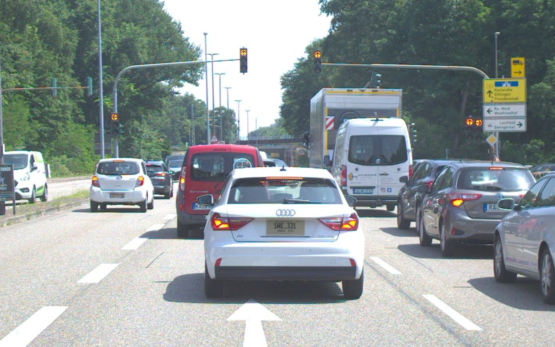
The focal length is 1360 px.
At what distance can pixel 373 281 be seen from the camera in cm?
1677

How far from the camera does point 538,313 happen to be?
1353 cm

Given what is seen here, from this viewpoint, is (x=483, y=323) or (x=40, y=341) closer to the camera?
(x=40, y=341)

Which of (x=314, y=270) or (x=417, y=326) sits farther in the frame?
(x=314, y=270)

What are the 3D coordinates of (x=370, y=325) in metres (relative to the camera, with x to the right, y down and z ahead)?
(0.84, 1.37, 12.37)

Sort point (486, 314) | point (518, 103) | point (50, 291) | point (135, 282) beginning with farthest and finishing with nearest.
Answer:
point (518, 103) → point (135, 282) → point (50, 291) → point (486, 314)

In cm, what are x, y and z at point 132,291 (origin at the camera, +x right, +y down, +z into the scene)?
(-163, 131, 1526)

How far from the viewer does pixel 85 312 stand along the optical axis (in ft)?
43.2

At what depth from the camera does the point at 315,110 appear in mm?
44648

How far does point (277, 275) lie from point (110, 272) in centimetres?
423

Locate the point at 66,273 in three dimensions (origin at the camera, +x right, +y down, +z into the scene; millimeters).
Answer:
(-2712, 1281, 17467)

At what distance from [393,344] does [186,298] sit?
3923mm

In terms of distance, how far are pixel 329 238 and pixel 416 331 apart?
240cm

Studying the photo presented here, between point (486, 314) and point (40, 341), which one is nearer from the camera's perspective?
point (40, 341)

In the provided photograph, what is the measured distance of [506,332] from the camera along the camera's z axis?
12.0 m

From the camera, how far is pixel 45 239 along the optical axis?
2439 centimetres

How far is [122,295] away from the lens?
14.7 m

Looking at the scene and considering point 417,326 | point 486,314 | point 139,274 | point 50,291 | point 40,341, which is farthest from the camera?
point 139,274

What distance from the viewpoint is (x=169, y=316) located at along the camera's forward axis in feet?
42.5

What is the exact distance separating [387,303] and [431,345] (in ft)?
10.4

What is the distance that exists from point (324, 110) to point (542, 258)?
29524 millimetres

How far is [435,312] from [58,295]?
4167mm

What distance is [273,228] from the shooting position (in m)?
14.1
